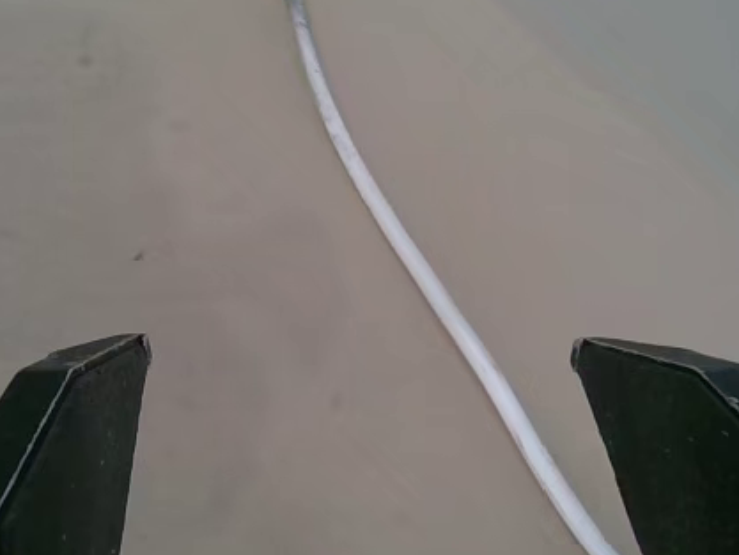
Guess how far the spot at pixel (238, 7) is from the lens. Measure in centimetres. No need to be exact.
It's about 27 centimetres away.
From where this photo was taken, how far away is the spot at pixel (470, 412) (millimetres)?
I'd say 218 millimetres.
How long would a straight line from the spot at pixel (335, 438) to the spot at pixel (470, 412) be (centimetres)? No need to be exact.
About 5 centimetres, straight-line.
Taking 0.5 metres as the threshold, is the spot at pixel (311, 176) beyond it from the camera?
No.
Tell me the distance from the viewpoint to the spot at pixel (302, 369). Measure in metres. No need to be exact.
Approximately 0.20 metres.
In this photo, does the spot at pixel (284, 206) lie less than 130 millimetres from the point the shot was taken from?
No.
